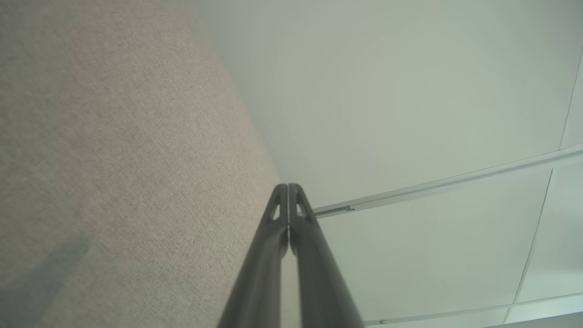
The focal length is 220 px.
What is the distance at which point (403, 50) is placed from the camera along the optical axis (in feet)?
1.944

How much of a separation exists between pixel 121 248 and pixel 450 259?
51.91 inches

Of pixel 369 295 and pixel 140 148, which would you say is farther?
pixel 369 295

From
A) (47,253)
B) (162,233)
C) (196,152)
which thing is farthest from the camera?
(196,152)

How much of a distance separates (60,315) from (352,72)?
70.1cm

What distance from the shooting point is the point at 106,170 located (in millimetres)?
142

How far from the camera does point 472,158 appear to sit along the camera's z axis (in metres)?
0.764

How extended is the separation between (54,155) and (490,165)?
3.513ft

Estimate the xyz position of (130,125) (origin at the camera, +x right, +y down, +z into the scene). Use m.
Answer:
(-0.123, -0.038, 0.167)

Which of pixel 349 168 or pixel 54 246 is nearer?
pixel 54 246

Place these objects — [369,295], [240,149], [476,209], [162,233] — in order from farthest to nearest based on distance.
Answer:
[369,295] → [476,209] → [240,149] → [162,233]

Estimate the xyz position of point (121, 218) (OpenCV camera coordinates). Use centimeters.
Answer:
(-11.3, 2.9, 14.4)

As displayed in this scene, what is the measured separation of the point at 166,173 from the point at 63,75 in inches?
3.59

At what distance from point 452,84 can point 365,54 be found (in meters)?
0.276

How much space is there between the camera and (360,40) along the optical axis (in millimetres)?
583

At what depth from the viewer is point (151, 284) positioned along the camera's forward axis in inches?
6.05

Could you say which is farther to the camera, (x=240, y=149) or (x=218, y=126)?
(x=240, y=149)

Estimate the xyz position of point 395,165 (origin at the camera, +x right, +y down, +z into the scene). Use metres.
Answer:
(0.374, -0.031, 0.798)

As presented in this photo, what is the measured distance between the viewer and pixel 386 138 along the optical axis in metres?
0.740

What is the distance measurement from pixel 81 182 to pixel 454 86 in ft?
2.722

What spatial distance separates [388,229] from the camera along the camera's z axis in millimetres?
975

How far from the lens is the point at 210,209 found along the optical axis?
0.751 ft

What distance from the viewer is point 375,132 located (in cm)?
73.0
